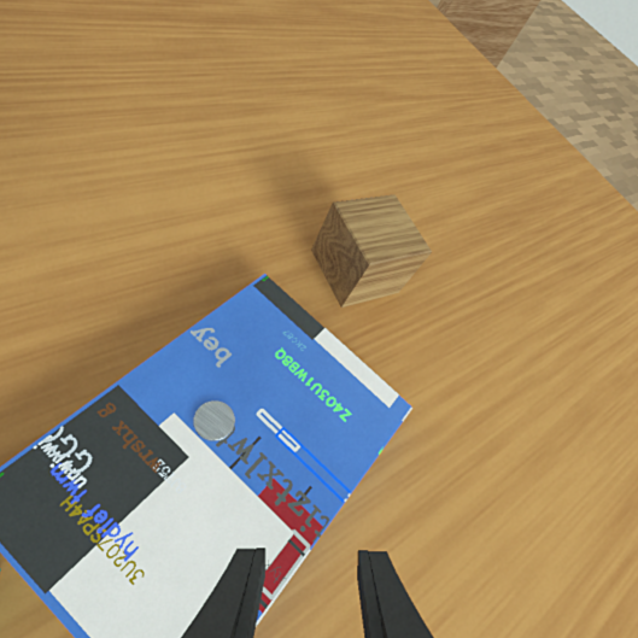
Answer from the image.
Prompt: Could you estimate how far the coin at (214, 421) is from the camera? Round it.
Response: about 22 cm

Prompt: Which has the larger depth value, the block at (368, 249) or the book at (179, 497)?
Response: the block

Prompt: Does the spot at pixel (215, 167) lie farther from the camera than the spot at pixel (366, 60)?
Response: nope

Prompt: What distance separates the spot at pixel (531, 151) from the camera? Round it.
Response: about 51 cm

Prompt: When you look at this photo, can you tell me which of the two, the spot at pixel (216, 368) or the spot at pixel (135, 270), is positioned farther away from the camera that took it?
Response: the spot at pixel (135, 270)

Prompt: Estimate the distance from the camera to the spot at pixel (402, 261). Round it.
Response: about 28 cm

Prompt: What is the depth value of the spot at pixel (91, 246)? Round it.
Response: about 27 cm

